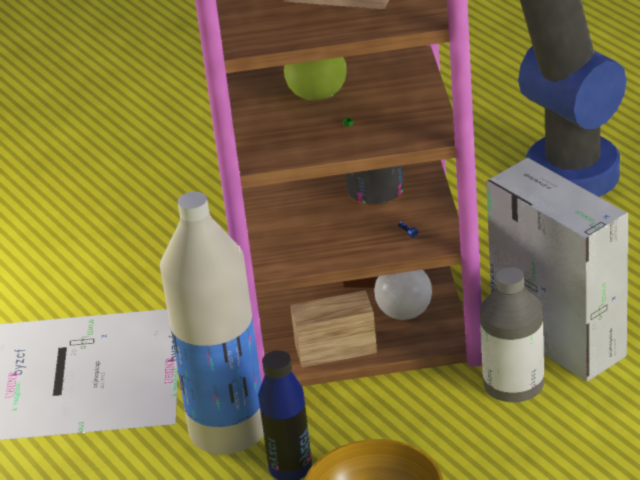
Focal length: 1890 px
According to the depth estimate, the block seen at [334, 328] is 213 centimeters from the camera.
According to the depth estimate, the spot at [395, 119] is 204 centimeters from the camera.
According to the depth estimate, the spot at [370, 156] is 198 centimeters from the camera.
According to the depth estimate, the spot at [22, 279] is 237 centimeters from the camera.
